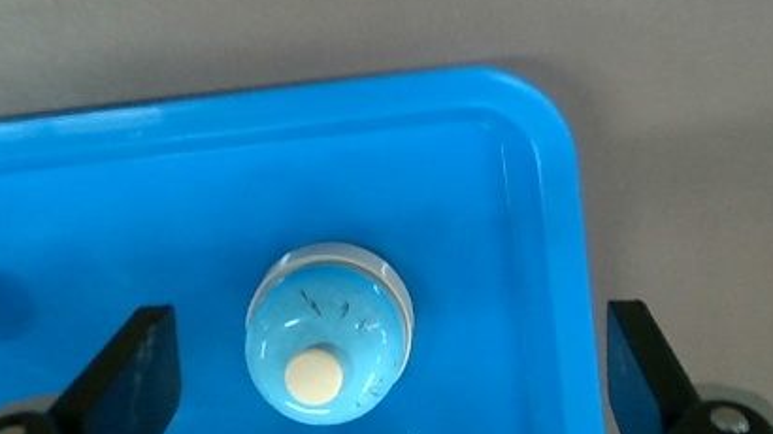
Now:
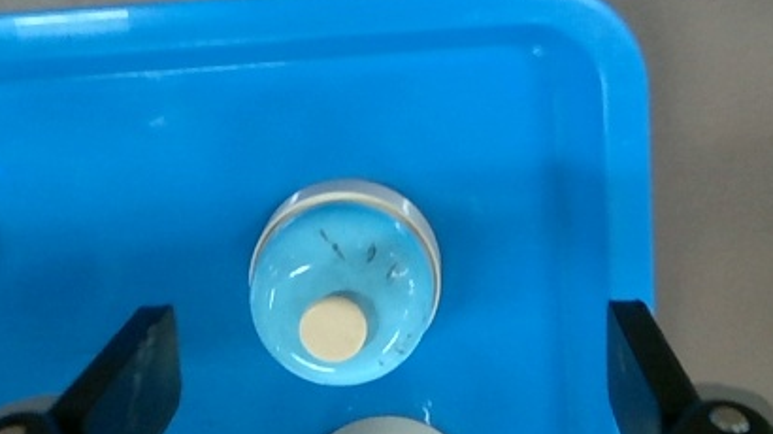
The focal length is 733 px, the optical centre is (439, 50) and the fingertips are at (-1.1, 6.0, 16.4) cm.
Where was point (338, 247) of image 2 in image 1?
[316, 305]
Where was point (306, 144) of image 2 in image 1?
[292, 212]
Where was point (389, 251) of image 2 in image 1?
[361, 307]
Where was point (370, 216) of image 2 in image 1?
[344, 275]
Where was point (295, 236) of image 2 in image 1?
[281, 295]
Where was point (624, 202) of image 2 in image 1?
[560, 251]
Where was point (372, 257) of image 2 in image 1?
[345, 313]
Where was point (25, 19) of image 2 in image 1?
[50, 122]
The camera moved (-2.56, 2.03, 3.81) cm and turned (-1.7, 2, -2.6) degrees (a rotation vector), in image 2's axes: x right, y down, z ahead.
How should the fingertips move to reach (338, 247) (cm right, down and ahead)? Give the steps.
In image 1: (316, 305)
Lens distortion: small
With the camera's turn undone = (316, 305) rotated by (1.7, -2, 2.6) degrees = (280, 276)
Shift in x = 280 − 338 = -58 px
Pixels from centre = 280 − 439 = -159 px
Depth = (focal length × move right − pixels from centre × move ahead) ÷ shift = (733 × (-2.56) − (-159) × 3.81) ÷ (-58) = (-1876.48 − (-605.79)) ÷ (-58) = -1270.69 ÷ (-58) = 21.9 cm
Right of the camera = (x − centre x) × depth ÷ focal length = (338 − 439) × 21.9 ÷ 733 = -3.0 cm
Down from the camera = (y − centre y) × depth ÷ focal length = (247 − 50) × 21.9 ÷ 733 = 5.9 cm
From the fingertips = (right, down, depth) − fingertips = (-3.0, 5.9, 21.9) − (-1.1, 6.0, 16.4) = (-1.9, -0.1, 5.5) cm
Between the fingers? no
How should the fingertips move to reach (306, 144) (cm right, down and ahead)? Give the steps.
In image 1: (292, 212)
Lens distortion: small
With the camera's turn undone = (292, 212) rotated by (1.7, -2, 2.6) degrees = (259, 183)
Shift in x = 259 − 306 = -47 px
Pixels from centre = 259 − 439 = -180 px
Depth = (focal length × move right − pixels from centre × move ahead) ÷ shift = (733 × (-2.56) − (-180) × 3.81) ÷ (-47) = (-1876.48 − (-685.8)) ÷ (-47) = -1190.68 ÷ (-47) = 25.3 cm
Right of the camera = (x − centre x) × depth ÷ focal length = (306 − 439) × 25.3 ÷ 733 = -4.6 cm
Down from the camera = (y − centre y) × depth ÷ focal length = (144 − 50) × 25.3 ÷ 733 = 3.2 cm
From the fingertips = (right, down, depth) − fingertips = (-4.6, 3.2, 25.3) − (-1.1, 6.0, 16.4) = (-3.5, -2.8, 8.9) cm
Between the fingers? no
